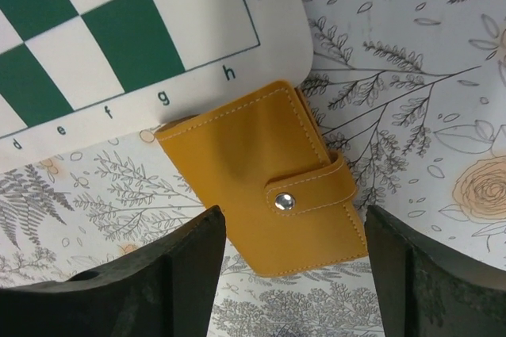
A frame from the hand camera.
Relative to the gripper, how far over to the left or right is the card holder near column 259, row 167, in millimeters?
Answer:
Close to 16 mm left.
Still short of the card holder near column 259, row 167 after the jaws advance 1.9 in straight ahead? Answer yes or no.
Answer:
No.
